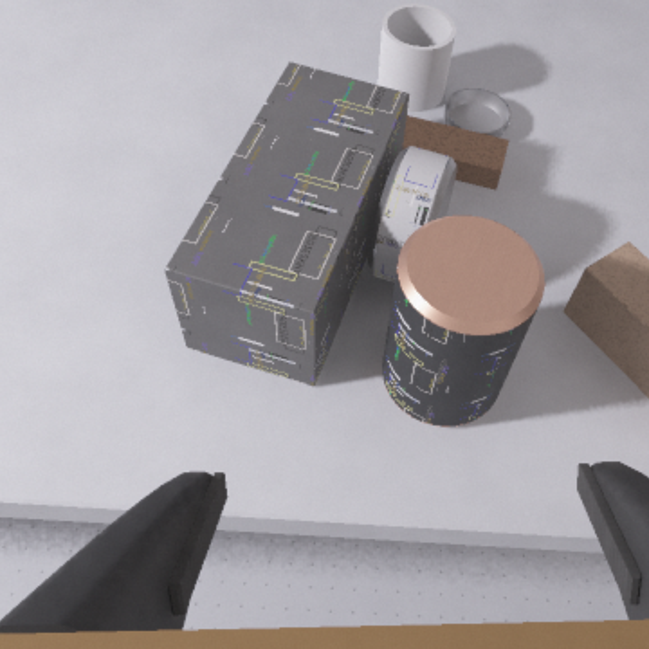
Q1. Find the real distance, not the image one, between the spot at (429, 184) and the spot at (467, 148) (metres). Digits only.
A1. 0.125

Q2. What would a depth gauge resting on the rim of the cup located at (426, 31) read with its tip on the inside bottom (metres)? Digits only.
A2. 0.053

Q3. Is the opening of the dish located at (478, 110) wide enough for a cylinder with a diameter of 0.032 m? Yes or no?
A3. yes

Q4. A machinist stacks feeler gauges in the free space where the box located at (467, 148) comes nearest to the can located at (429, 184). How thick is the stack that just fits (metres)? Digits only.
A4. 0.044

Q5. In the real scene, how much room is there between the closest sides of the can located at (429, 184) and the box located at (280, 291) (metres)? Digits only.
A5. 0.008

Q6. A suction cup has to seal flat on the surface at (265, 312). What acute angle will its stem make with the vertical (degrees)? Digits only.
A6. 90

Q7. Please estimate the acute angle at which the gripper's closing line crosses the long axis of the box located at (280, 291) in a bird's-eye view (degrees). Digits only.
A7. 73

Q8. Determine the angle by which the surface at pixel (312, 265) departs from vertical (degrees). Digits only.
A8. 90

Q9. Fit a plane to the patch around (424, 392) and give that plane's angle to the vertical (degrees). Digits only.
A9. 0

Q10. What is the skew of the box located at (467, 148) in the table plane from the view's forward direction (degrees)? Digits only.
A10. 74

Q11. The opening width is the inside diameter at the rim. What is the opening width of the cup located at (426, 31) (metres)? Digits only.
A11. 0.049

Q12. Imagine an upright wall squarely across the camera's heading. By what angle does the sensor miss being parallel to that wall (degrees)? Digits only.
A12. 57

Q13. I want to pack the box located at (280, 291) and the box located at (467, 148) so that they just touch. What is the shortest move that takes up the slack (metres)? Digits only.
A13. 0.014

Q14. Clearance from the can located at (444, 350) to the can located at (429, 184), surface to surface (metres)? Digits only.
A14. 0.012

